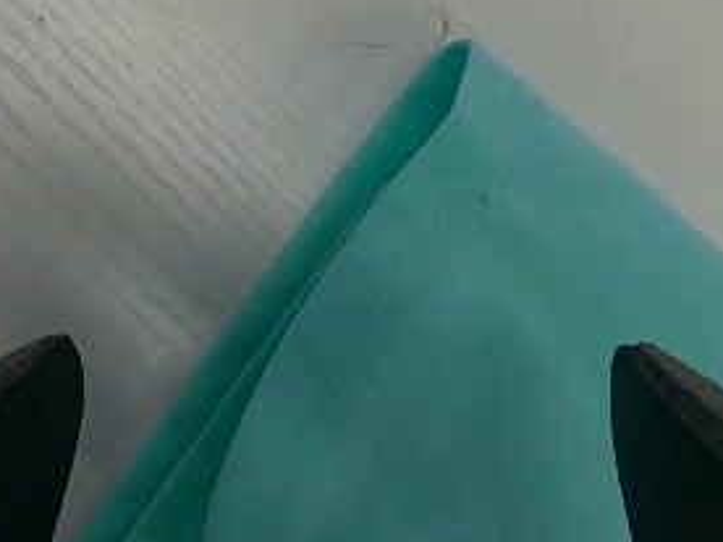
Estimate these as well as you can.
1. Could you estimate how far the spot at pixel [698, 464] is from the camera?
It's about 10.8 centimeters away.
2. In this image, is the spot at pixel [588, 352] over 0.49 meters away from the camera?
No.
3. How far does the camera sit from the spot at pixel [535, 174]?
Around 20.2 centimeters.
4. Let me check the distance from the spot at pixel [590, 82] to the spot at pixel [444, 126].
Around 3.3 centimeters, point to point.
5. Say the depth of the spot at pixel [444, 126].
Estimated at 19.6 centimeters.
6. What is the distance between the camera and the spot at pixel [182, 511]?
I'd say 18.4 centimeters.
